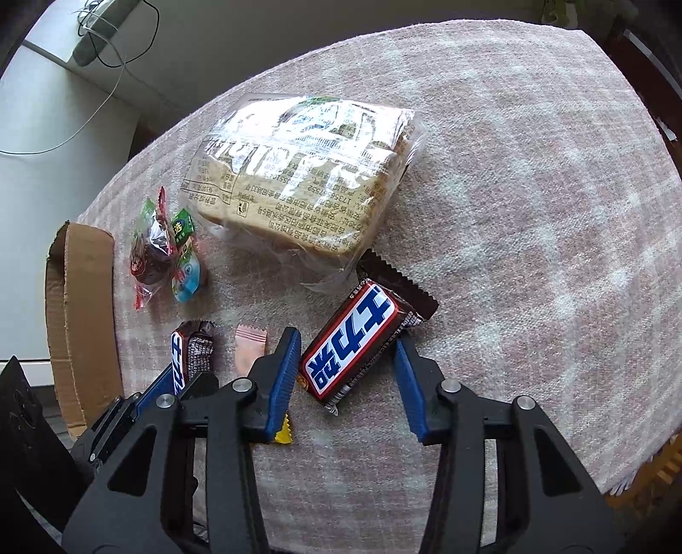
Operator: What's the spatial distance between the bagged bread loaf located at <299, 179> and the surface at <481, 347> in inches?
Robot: 4.5
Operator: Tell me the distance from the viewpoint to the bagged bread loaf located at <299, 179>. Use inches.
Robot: 4.1
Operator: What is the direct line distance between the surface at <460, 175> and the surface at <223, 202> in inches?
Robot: 4.8
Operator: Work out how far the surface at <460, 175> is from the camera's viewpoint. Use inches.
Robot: 4.9
